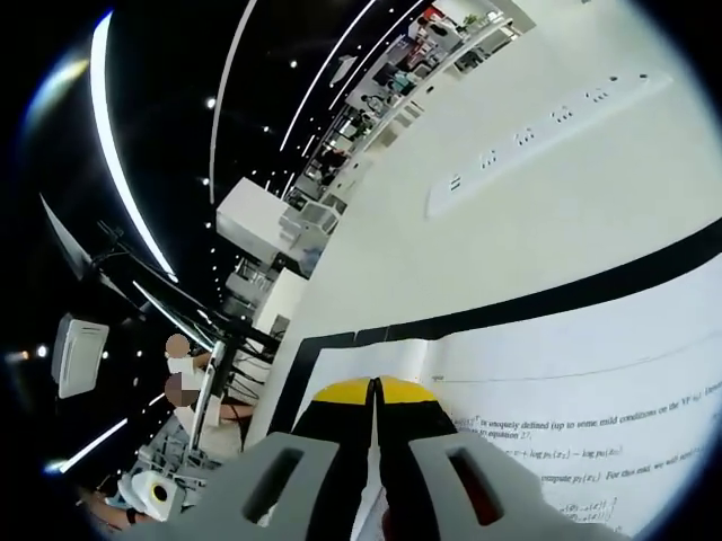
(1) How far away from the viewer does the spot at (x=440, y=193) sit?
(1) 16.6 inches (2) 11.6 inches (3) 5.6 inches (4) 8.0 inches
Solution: 4
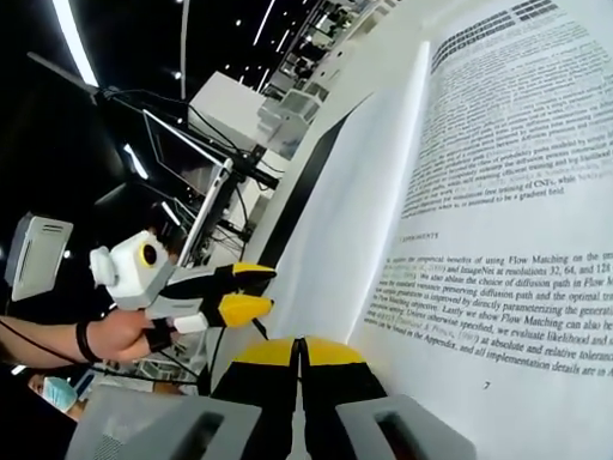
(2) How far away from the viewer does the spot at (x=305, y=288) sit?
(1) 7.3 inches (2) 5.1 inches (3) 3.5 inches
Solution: 1
